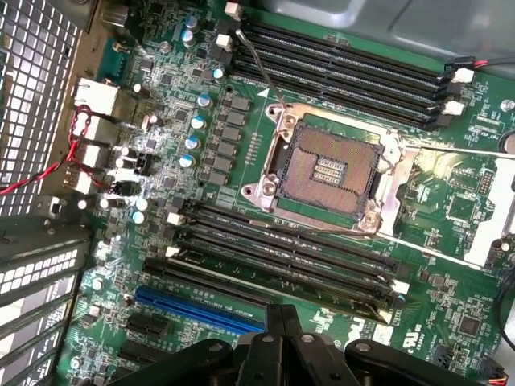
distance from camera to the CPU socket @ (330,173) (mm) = 212
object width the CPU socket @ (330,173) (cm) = 5.7
